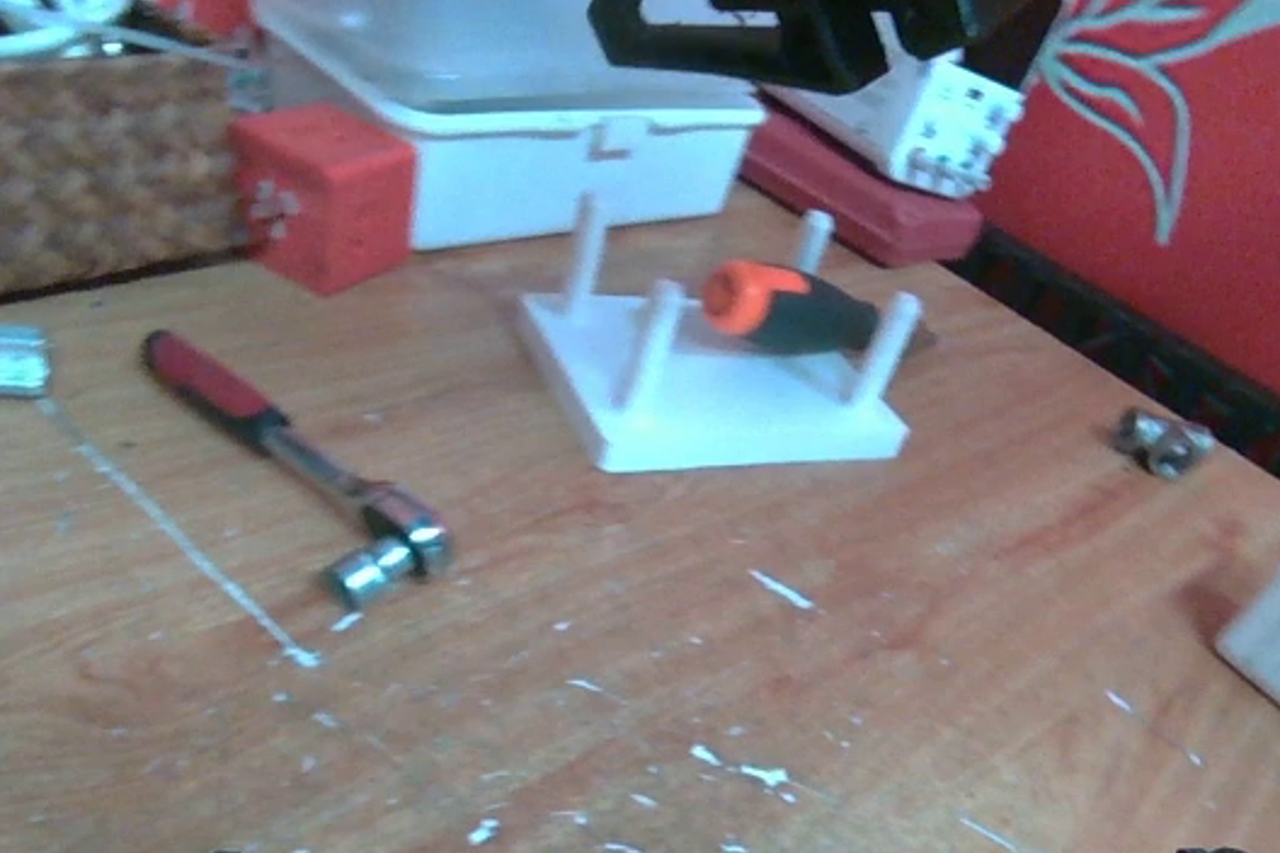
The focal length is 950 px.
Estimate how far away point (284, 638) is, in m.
0.283
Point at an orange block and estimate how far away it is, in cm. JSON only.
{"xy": [326, 178], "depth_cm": 39.1}
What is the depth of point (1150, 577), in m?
0.446
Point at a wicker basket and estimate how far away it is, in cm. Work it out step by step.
Position in the image: (56, 170)
Edge pixels: (68, 59), (75, 279)
Size in pixels = sqrt((75 - 68)^2 + (279 - 59)^2) = 220 px
Actual size: about 7.8 cm
Depth = focal length * actual size / size in pixels = 950 * 7.8 / 220 = 33.7 cm
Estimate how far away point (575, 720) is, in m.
0.291
